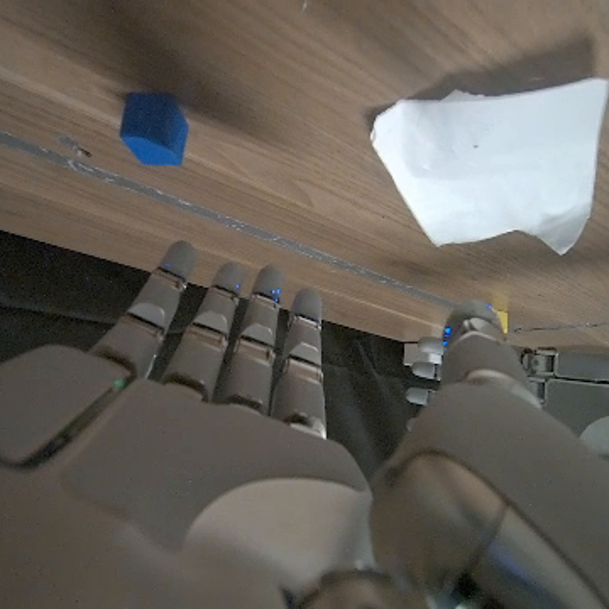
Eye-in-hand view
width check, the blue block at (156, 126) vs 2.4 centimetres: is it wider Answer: Yes.
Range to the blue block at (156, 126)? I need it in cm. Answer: That's 19.8 centimetres.
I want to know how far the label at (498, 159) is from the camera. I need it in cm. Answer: 20.4 centimetres, roughly.
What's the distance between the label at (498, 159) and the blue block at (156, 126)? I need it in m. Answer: 0.184 metres
